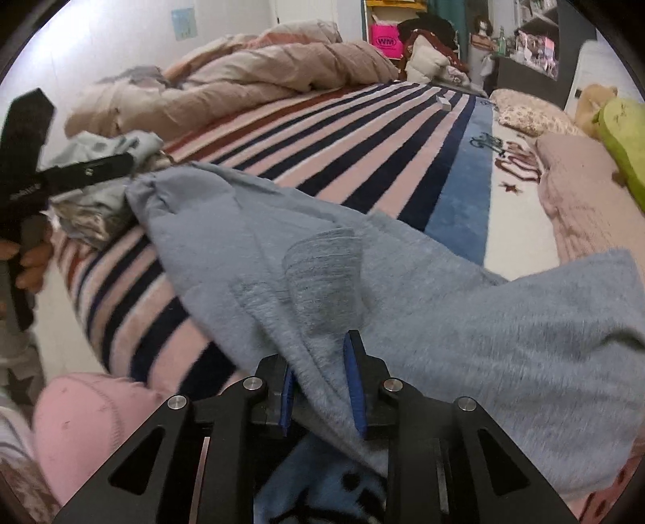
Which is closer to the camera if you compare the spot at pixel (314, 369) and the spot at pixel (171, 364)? spot at pixel (314, 369)
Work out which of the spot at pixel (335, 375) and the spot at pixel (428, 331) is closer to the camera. spot at pixel (335, 375)
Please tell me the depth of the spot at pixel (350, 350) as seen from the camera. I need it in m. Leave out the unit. 0.105
